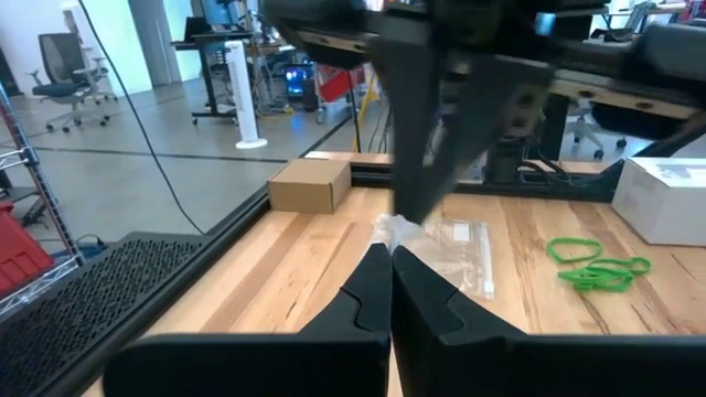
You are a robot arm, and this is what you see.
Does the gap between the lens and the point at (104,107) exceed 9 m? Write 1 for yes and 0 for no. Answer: 0
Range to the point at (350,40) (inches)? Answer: Approximately 6.7 in.
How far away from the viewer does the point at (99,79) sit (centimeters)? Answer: Approximately 472.4 cm.
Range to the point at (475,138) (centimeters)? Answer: Approximately 13.8 cm.
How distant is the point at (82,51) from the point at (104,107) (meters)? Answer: Approximately 0.716 m.
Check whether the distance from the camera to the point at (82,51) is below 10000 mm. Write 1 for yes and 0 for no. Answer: 1
